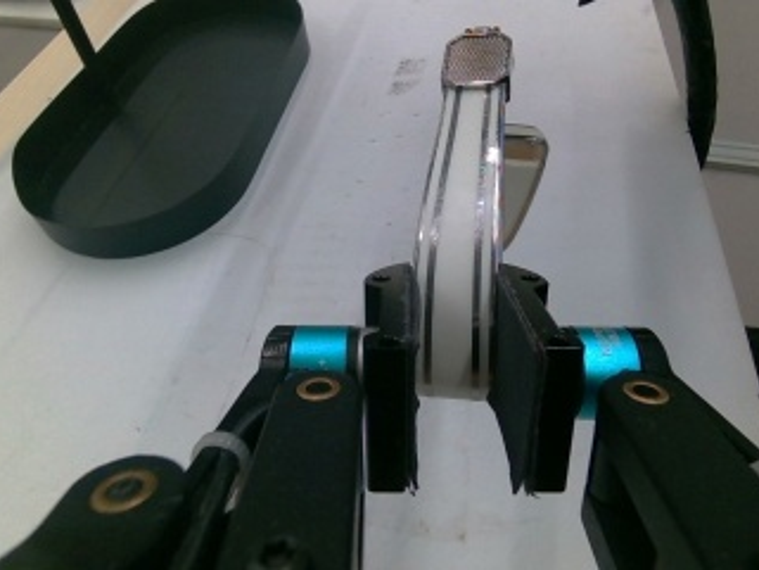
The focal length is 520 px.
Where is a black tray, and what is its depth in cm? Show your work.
Pixel: (136, 155)
Edges: (29, 128), (273, 128)
Apparent span = 273 - 29 = 244 px
True span ≈ 16.4 cm
Depth = focal length · true span / apparent span = 520 · 16.4 / 244 = 35.0 cm
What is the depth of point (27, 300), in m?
0.304
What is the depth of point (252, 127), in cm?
34.6
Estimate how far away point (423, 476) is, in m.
0.235
